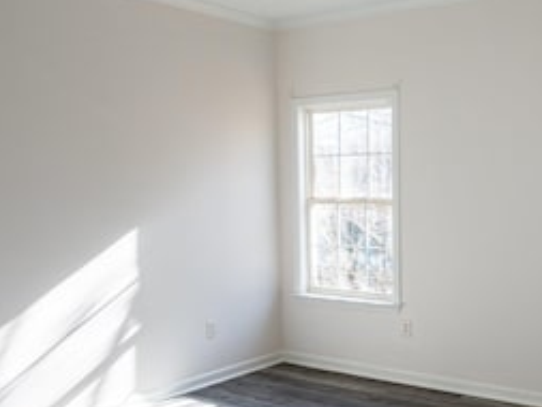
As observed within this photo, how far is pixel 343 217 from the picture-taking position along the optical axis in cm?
548

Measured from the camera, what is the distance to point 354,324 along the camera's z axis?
5269mm

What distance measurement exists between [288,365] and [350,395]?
0.99m

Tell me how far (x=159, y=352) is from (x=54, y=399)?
764 mm

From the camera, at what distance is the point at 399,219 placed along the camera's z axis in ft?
16.2

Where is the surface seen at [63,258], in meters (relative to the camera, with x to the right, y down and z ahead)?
(-1.21, 0.34, 4.38)

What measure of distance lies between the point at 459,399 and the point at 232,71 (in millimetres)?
2986

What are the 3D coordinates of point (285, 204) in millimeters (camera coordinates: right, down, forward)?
(152, 17, 5711)

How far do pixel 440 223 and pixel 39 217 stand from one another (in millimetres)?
2564

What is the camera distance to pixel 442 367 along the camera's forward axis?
472 cm

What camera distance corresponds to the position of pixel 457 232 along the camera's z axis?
4607 millimetres

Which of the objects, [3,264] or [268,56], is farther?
[268,56]

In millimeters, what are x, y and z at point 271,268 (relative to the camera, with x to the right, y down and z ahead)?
(26, 552, 5676)

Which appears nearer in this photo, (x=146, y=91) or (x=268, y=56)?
(x=146, y=91)

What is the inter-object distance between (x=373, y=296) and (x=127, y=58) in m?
2.44

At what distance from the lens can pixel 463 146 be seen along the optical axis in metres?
4.54

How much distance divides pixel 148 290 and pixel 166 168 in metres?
0.85

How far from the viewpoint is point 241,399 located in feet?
15.7

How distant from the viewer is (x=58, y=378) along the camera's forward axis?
4.37 m

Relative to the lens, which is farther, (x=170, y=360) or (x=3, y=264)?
(x=170, y=360)

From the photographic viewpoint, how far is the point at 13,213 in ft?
13.8
